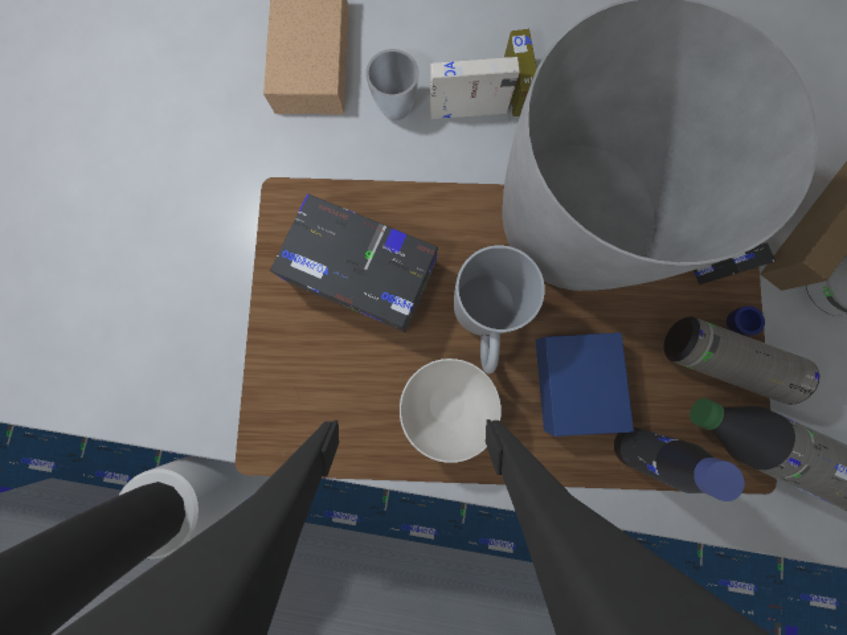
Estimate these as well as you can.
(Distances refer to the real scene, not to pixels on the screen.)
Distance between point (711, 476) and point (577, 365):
0.143 meters
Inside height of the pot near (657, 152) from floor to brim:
0.175 meters
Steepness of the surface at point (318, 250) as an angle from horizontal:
0°
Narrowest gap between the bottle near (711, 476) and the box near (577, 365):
0.007 meters
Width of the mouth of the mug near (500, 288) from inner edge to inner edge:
0.077 meters
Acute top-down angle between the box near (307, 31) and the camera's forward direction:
2°
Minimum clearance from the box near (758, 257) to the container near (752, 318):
0.038 meters
